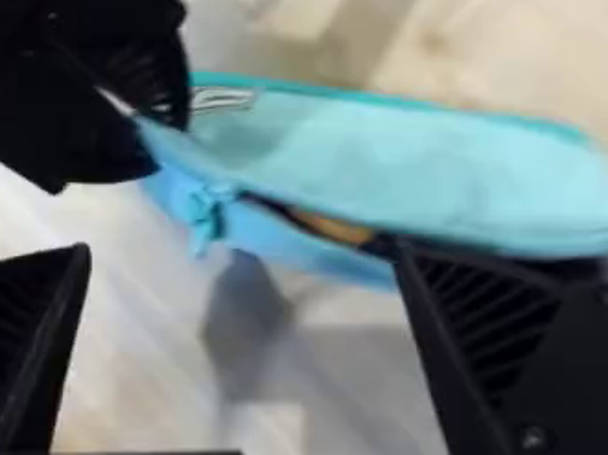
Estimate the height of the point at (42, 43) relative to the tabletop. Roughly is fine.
roughly 15 cm
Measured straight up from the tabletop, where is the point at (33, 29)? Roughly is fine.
roughly 15 cm
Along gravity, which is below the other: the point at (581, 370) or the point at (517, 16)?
the point at (517, 16)
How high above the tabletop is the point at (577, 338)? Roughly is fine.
roughly 23 cm
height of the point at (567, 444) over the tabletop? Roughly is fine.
roughly 25 cm
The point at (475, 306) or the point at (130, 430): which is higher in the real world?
the point at (475, 306)
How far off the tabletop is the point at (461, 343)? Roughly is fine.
roughly 23 cm
